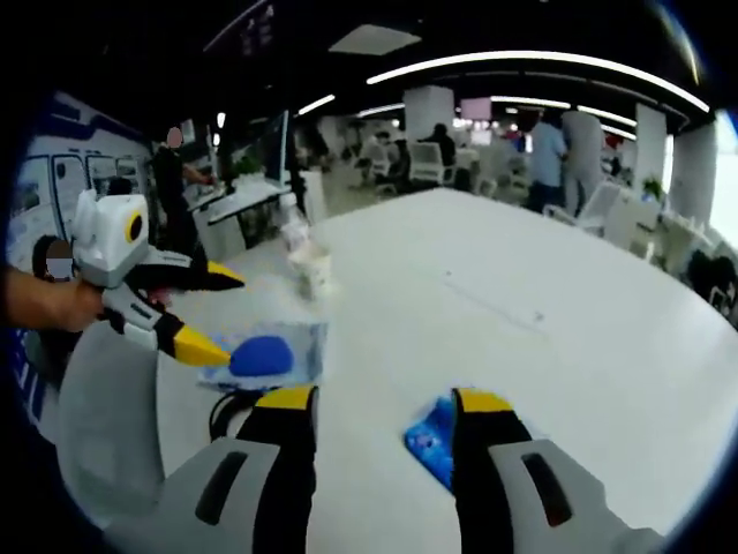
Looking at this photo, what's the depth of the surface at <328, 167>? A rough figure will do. 4549 millimeters
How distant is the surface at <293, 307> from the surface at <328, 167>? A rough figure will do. 4831 millimeters
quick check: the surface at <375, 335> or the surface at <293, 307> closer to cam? The surface at <375, 335>
